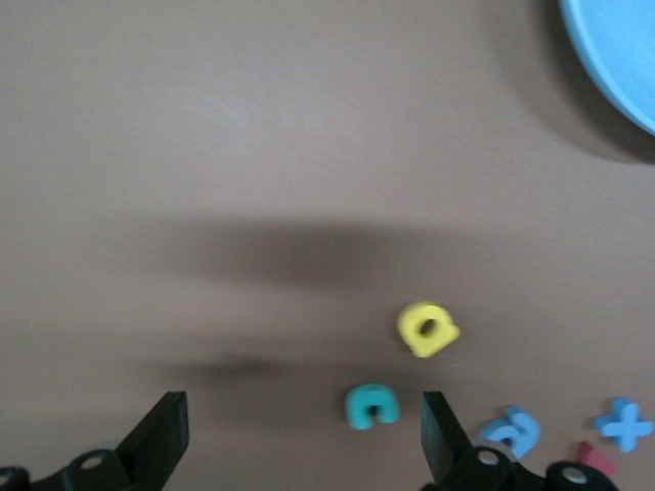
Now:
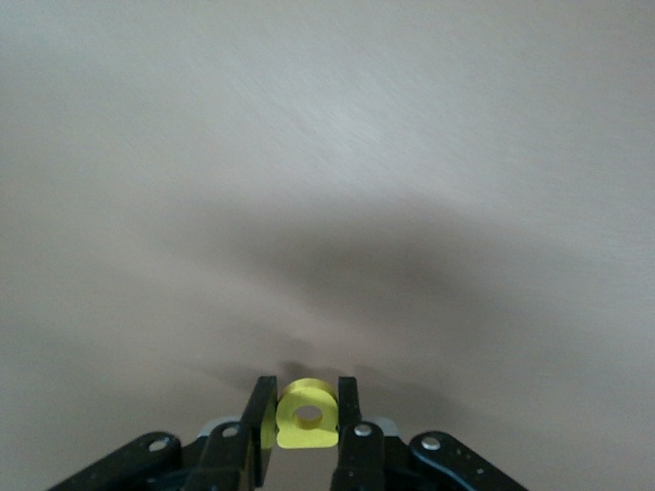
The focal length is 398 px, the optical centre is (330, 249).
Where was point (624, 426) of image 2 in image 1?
[497, 242]
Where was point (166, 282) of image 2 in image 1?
[65, 225]
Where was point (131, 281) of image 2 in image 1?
[29, 233]
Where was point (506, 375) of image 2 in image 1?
[393, 227]
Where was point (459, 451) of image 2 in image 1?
on the gripper
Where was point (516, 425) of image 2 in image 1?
[414, 268]
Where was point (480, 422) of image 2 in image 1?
[384, 275]
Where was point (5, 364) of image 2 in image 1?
out of view
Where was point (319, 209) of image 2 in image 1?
[190, 118]
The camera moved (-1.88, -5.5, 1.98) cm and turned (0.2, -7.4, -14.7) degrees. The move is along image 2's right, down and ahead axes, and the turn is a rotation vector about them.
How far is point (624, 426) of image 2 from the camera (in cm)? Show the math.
Same point in image 1: (497, 242)
Lens distortion: small
Without the rotation = (497, 242) rotated by (-0.2, 7.4, 14.7) degrees = (557, 295)
Parallax in y = 295 - 426 = -131 px
Pixels from centre = 295 - 249 = 46 px
Depth = (focal length * move down - pixels from centre * move ahead) / parallax = (398 * (-5.5) - 46 * 1.98) / (-131) = (-2189 - 91.08) / (-131) = -2280.08 / (-131) = 17.4 cm
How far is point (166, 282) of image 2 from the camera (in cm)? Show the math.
Same point in image 1: (65, 225)
Lens distortion: small
Without the rotation = (65, 225) rotated by (-0.2, 7.4, 14.7) degrees = (146, 173)
Parallax in y = 173 - 282 = -109 px
Pixels from centre = 173 - 249 = -76 px
Depth = (focal length * move down - pixels from centre * move ahead) / parallax = (398 * (-5.5) - (-76) * 1.98) / (-109) = (-2189 - (-150.48)) / (-109) = -2038.52 / (-109) = 18.7 cm
